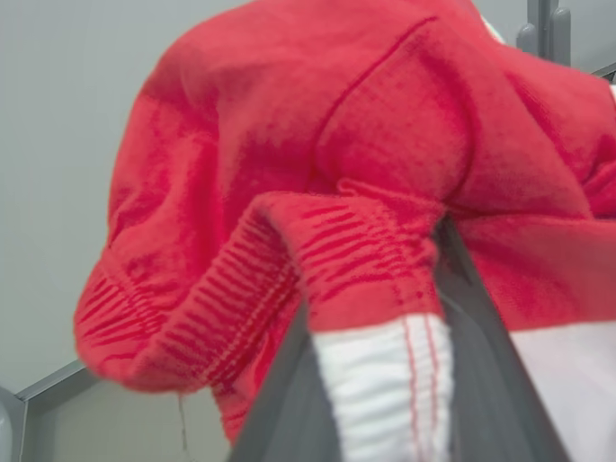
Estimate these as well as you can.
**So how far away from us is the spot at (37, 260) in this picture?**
around 622 mm

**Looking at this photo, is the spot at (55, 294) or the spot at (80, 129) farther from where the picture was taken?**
the spot at (55, 294)

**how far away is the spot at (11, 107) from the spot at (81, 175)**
around 100 mm

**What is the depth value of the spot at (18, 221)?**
around 586 mm

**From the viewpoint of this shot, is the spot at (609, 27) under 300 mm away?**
no

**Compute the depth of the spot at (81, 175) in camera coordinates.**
around 578 mm

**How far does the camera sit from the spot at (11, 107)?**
around 512 mm

